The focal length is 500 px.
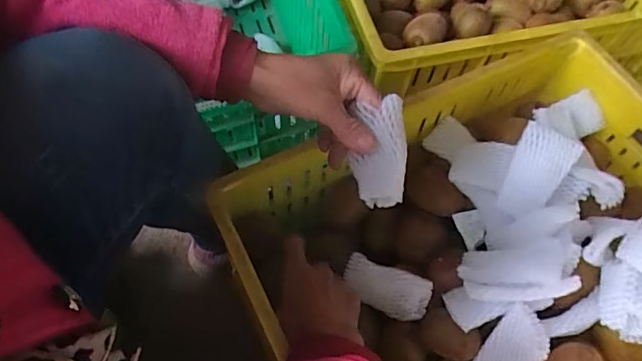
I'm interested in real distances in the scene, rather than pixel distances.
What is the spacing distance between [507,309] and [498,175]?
0.138 metres

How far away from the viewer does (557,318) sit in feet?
1.534

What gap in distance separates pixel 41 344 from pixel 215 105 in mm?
405

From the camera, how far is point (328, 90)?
1.293 ft

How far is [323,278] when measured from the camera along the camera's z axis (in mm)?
482

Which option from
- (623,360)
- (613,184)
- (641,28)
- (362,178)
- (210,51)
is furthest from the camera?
(641,28)

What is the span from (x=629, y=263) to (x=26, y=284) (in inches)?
18.18

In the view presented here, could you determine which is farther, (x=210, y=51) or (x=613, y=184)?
(x=613, y=184)

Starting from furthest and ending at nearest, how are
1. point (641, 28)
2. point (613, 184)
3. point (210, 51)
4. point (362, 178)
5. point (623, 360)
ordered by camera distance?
point (641, 28), point (623, 360), point (613, 184), point (362, 178), point (210, 51)

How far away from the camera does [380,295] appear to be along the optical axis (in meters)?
0.521

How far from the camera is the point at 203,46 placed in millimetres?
369

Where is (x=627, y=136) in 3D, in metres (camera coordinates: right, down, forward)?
(0.376, -0.054, 0.608)

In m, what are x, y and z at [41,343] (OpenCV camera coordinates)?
(-0.135, 0.079, 0.240)

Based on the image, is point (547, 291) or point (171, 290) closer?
point (547, 291)

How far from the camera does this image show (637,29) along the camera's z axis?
26.47 inches

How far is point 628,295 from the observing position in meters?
0.443

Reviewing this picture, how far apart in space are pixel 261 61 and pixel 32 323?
24.2cm

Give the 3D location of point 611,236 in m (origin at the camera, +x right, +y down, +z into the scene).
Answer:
(0.270, 0.052, 0.461)

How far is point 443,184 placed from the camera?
533mm

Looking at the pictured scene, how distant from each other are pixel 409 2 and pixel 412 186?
35.5cm

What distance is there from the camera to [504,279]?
17.55 inches

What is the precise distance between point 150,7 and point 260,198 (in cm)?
22.2

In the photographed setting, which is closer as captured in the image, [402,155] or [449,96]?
[402,155]
